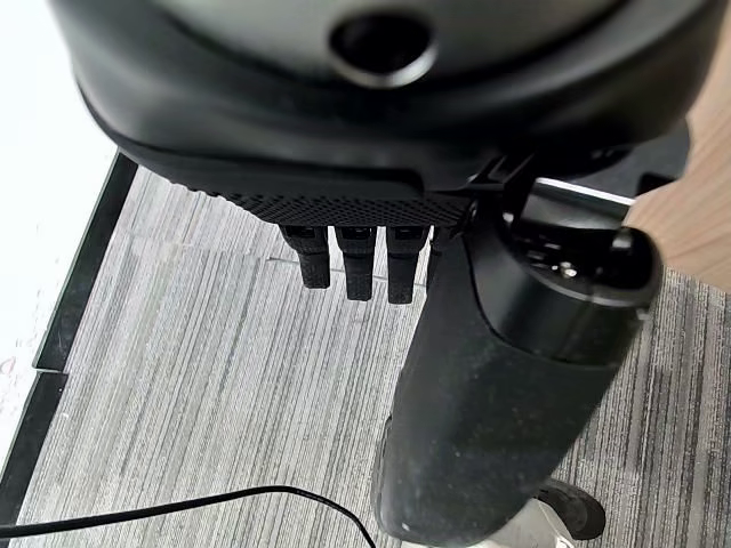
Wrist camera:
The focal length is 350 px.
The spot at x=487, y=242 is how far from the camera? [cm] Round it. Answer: Depth: 6 centimeters.
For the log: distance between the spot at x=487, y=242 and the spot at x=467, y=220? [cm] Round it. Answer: They're about 1 centimeter apart.
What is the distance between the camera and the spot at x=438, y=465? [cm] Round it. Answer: Looks like 8 centimeters.
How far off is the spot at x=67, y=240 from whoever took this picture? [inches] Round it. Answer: Somewhere near 24 inches.
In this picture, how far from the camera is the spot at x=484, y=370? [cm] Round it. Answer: The camera is 6 centimeters from the spot at x=484, y=370.
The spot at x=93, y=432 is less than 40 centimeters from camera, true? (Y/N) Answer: N
